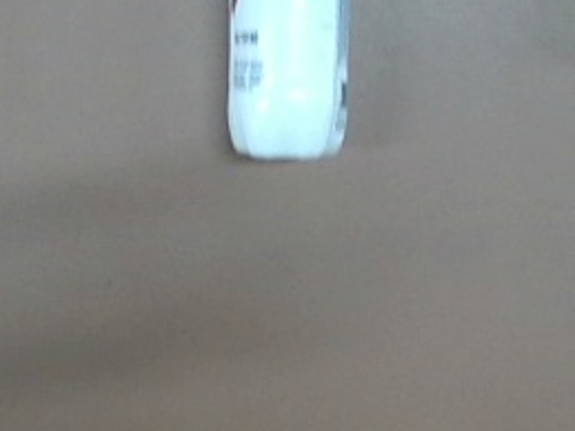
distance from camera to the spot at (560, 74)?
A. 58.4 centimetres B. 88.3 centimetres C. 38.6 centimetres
A
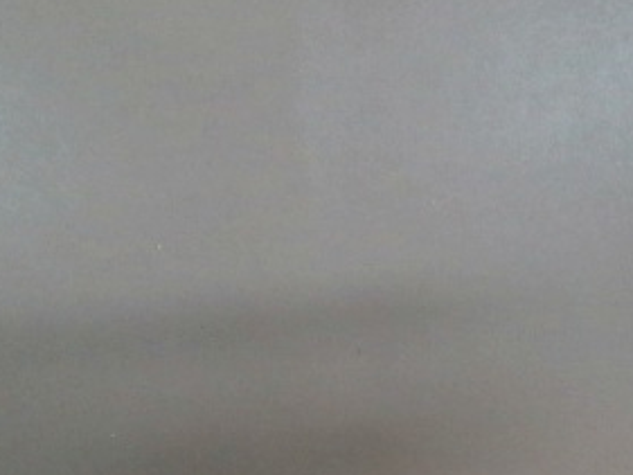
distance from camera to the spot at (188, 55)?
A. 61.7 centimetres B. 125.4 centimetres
A
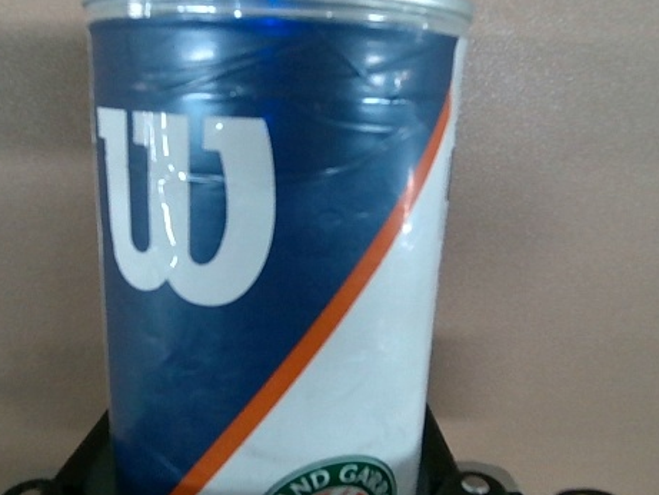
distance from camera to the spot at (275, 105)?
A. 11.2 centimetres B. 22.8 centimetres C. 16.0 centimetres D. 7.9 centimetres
D
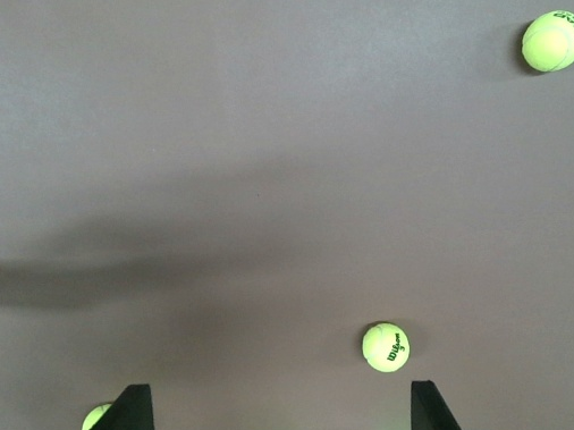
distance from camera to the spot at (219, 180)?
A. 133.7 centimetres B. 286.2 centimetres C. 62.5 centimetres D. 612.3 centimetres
C
